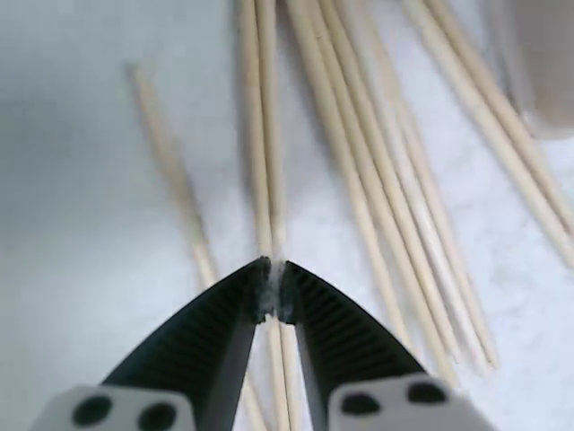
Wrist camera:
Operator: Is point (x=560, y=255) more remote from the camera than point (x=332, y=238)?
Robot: yes
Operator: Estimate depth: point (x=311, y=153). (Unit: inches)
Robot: 6.4 in
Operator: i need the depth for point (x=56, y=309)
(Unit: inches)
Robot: 6.7 in
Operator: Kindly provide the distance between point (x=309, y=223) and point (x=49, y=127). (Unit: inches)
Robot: 4.2 in
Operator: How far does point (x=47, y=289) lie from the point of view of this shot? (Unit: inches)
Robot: 6.6 in
